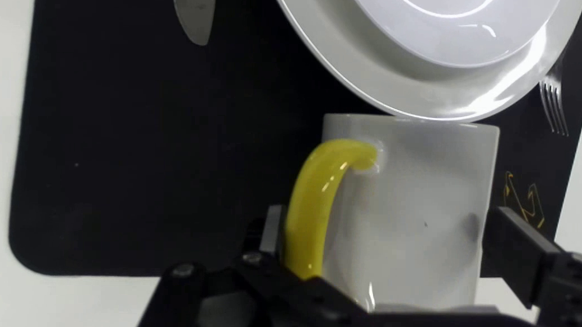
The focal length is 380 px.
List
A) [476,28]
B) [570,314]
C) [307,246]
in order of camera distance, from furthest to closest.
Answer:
[476,28] → [307,246] → [570,314]

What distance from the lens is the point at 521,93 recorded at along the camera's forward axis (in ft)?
0.768

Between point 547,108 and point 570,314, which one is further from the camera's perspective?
point 547,108

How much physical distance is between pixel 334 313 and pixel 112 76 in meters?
0.146

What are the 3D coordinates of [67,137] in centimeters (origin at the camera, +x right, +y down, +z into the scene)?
(-9.7, -1.1, 17.2)

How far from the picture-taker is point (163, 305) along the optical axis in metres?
0.095

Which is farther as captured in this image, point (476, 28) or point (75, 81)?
point (476, 28)

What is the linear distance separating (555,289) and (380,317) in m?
0.047

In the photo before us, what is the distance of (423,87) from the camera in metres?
0.209

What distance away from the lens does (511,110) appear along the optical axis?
270mm

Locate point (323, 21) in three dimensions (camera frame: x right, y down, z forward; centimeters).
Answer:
(1.6, -6.7, 18.2)

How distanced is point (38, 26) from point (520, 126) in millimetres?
296

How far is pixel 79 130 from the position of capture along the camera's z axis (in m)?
0.174

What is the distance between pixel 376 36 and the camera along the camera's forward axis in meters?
0.190

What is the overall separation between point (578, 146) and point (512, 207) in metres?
0.087

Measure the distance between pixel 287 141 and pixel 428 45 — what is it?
0.296ft

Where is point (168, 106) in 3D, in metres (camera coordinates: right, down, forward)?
(-0.057, -0.027, 0.185)

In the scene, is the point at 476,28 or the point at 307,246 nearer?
the point at 307,246

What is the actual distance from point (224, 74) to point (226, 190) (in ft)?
0.192

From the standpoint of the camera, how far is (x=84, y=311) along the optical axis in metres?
0.185

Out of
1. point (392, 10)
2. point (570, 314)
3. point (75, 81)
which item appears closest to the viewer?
point (570, 314)

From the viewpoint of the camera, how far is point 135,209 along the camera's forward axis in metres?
0.187

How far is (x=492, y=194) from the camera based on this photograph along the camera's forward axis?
27.3 cm
